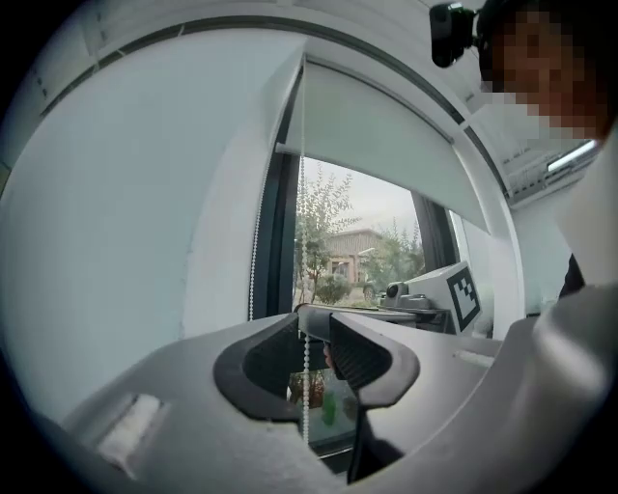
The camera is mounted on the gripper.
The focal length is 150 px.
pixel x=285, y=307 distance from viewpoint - 29.8 cm
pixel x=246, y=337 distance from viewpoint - 6.8 cm
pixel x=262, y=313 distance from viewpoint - 27.7 cm
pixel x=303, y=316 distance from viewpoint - 10.9 cm
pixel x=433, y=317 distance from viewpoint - 10.1 cm
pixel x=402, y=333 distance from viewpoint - 6.4 cm
